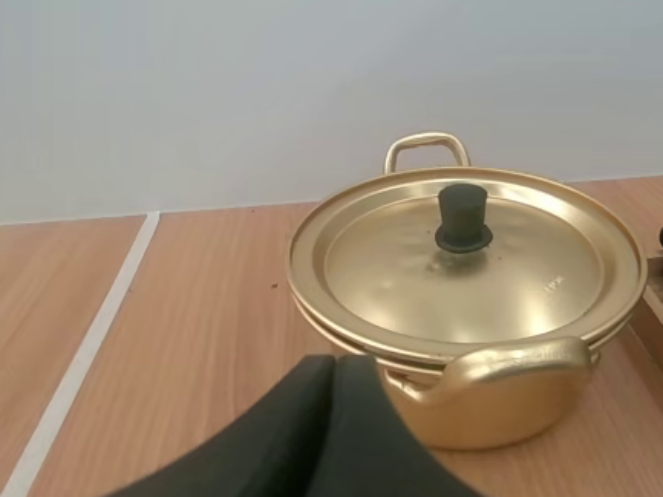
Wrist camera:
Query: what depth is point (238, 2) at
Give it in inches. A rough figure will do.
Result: about 17 inches
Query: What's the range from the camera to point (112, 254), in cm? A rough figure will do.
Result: about 46 centimeters
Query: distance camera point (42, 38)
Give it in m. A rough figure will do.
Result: about 0.44 meters
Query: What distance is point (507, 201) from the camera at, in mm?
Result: about 329 millimeters
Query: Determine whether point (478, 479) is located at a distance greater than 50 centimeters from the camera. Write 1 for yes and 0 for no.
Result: 0
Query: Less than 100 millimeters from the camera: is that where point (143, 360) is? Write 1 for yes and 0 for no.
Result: 0
